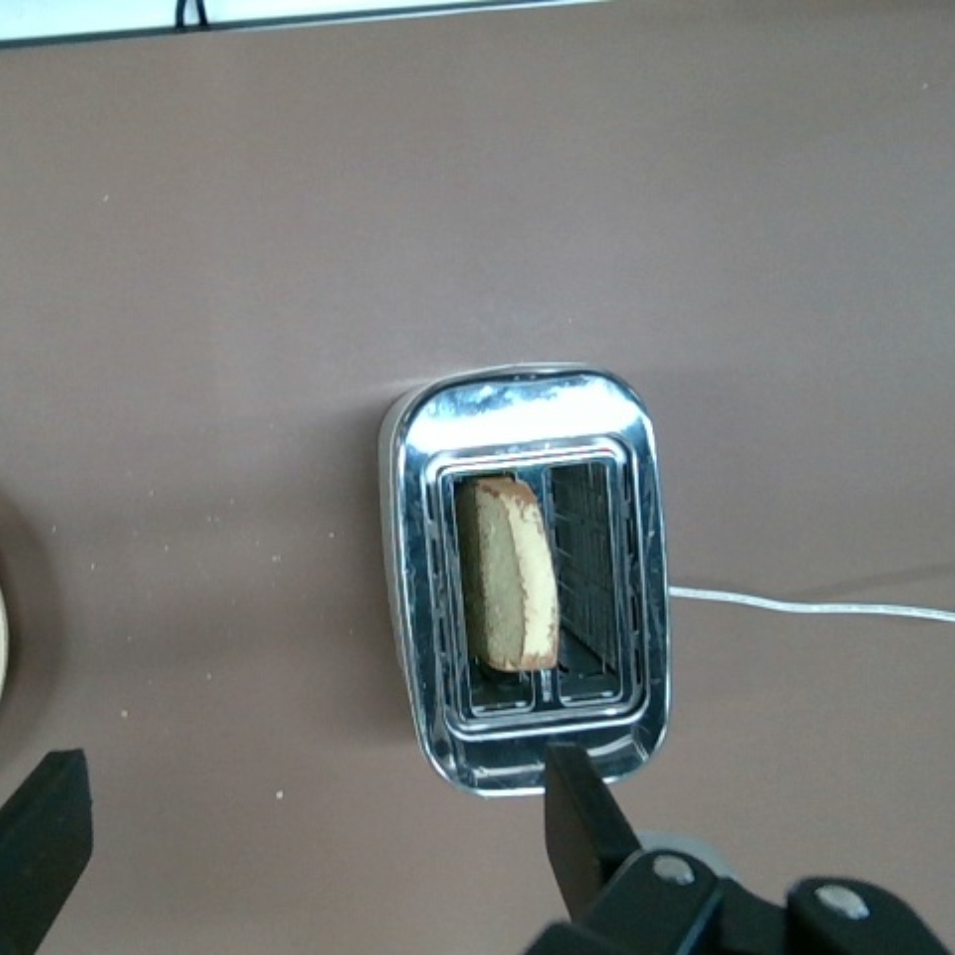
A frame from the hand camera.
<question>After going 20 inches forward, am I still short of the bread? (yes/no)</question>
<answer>no</answer>
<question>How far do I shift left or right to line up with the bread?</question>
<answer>3.5 inches to the right</answer>
